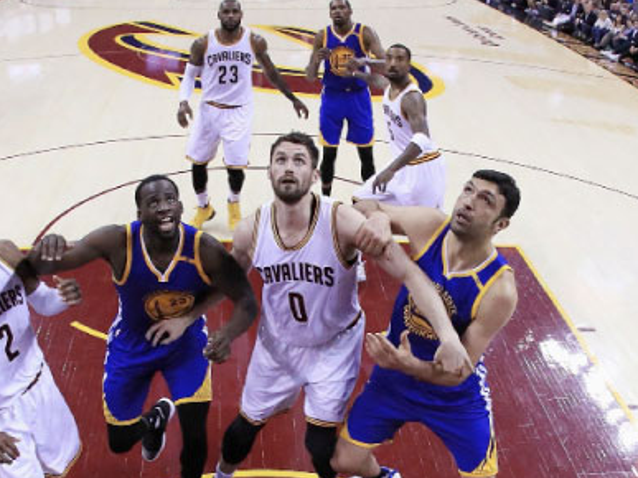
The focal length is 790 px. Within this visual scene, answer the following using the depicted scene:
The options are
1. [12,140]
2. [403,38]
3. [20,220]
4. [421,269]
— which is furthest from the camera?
[403,38]

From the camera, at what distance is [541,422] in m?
5.04

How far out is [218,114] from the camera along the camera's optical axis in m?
6.83

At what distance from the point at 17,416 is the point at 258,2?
16.0 meters

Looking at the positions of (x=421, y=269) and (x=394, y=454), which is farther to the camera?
(x=394, y=454)

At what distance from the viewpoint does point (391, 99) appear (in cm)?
591

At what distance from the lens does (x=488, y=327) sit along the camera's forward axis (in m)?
3.42

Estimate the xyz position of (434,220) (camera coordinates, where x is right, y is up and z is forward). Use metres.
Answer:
(0.51, 0.08, 3.62)

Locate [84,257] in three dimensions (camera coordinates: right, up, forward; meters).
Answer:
(-1.07, -0.09, 3.52)

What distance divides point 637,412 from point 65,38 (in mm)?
12369

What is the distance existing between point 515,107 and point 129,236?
890 centimetres

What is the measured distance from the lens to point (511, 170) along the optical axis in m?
9.12

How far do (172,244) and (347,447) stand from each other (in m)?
1.27

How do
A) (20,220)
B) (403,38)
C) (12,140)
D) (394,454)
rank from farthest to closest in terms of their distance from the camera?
1. (403,38)
2. (12,140)
3. (20,220)
4. (394,454)

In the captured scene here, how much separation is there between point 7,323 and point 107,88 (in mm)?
8843

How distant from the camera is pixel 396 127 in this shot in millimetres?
5994

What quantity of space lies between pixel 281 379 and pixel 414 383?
0.65 metres

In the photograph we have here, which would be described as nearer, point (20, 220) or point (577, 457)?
point (577, 457)

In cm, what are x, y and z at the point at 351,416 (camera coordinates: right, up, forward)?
(15, -84, 376)

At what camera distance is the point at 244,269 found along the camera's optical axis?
3.71 metres

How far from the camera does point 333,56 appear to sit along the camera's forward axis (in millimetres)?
6889

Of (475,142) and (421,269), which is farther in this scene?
(475,142)

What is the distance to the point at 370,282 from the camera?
6.49 metres
